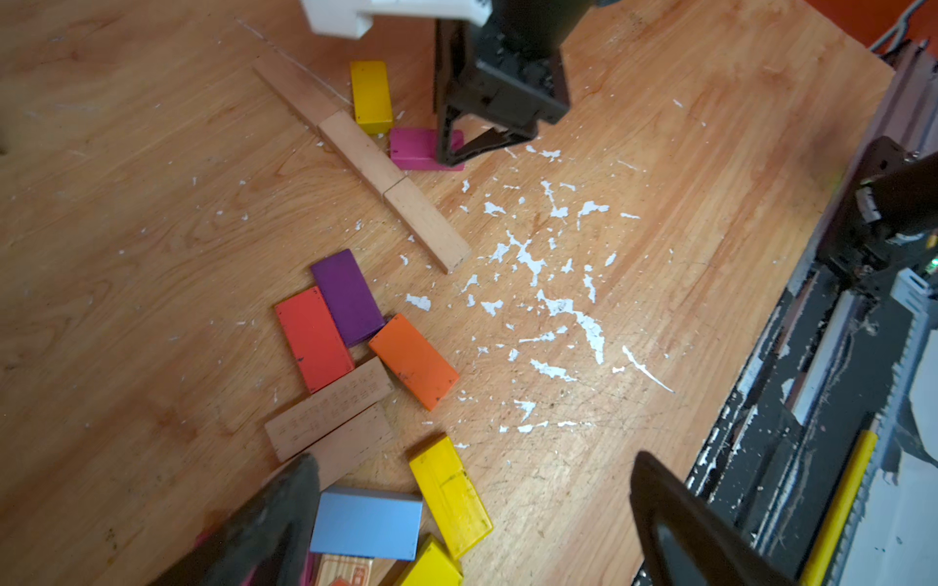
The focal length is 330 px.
Q: Is the loose coloured blocks located at (x=325, y=335) on the gripper's line, within 5 cm? Return a boolean.
A: false
Q: Moving forward 6 cm along where it's aimed, does the hand stay short of the loose coloured blocks located at (x=325, y=335)? Return a boolean.
A: true
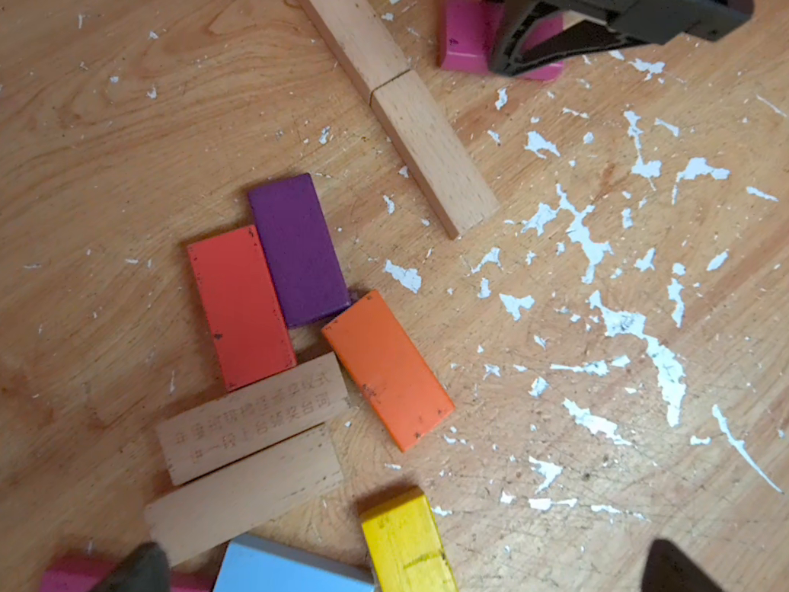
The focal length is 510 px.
Q: Is the purple block located at (x=299, y=246) on the gripper's line, within 2 cm? Return a boolean.
A: false
Q: Moving forward 6 cm along where it's aimed, does the hand stay short of the red block located at (x=238, y=307)? Return a boolean.
A: true
